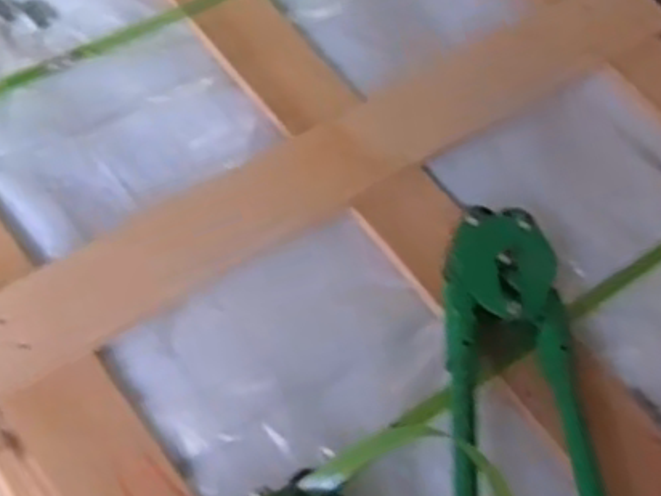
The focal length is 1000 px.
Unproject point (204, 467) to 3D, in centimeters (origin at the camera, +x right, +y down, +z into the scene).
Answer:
(-9.4, 16.4, 73.8)

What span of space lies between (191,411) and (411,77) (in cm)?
39.5

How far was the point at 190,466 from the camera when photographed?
73.9 cm

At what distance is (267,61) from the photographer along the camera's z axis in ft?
3.174

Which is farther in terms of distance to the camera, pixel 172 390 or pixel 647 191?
pixel 647 191

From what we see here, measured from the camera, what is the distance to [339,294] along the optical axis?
0.836m

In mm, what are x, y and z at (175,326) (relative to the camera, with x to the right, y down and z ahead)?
(-124, 63, 798)

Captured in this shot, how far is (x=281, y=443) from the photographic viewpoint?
2.444 feet

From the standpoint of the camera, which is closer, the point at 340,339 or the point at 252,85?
the point at 340,339

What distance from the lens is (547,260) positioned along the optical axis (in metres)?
0.825

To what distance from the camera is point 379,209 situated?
876mm

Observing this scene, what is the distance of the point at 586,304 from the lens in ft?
2.782

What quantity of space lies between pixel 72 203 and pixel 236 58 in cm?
22.0

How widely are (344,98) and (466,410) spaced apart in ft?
1.084

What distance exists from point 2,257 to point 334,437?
0.306 meters

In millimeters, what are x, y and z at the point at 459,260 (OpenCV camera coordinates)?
(105, 11, 814)

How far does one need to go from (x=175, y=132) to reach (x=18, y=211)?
0.156 meters

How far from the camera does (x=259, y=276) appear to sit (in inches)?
32.85

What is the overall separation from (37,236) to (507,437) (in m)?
0.414

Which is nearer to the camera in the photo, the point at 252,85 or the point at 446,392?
the point at 446,392

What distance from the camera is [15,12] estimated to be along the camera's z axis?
3.173ft
